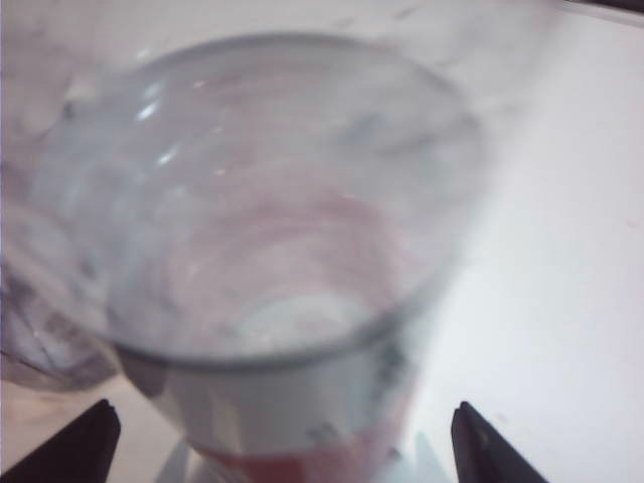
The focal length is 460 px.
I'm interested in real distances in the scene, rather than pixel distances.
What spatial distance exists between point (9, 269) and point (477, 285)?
210mm

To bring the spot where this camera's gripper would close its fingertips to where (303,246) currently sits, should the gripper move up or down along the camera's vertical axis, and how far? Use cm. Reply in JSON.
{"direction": "up", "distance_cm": 3.4}

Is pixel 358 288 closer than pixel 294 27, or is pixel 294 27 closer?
pixel 358 288

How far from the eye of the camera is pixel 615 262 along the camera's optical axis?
20.0 centimetres

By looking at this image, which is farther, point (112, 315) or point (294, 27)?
point (294, 27)

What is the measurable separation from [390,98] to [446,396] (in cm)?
18.7

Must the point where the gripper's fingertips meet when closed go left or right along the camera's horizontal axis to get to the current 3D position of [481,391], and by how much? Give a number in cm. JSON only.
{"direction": "right", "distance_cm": 6.5}

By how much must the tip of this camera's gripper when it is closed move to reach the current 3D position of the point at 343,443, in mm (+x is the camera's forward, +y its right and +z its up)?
(62, 14, -32)

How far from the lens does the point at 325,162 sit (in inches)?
9.82

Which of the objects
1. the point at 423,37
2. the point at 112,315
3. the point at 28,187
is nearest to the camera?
the point at 112,315

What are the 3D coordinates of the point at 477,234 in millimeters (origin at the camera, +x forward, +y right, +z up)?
(212, 69, 2)

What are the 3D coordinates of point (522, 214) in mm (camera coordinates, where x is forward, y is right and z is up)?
(219, 93, 12)

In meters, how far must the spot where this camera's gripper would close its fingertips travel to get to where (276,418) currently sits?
0.073

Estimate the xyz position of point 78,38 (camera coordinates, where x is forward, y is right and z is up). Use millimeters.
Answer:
(350, -190, 154)

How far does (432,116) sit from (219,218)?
138 millimetres

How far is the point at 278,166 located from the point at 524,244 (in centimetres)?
13.0

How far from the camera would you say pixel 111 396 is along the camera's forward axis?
0.171 metres

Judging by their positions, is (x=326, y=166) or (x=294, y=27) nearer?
(x=326, y=166)

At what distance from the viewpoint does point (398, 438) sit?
158 mm

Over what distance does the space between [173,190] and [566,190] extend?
19.9 centimetres

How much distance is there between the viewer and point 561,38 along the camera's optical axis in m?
0.319

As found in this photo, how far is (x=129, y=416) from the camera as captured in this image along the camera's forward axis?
0.166 m

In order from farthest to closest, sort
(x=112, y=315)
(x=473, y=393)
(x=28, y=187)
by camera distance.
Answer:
(x=28, y=187), (x=112, y=315), (x=473, y=393)

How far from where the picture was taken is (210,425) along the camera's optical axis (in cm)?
16.3

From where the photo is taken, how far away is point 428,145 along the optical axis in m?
0.254

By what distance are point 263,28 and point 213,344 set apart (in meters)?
0.259

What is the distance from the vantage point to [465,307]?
18.9 cm
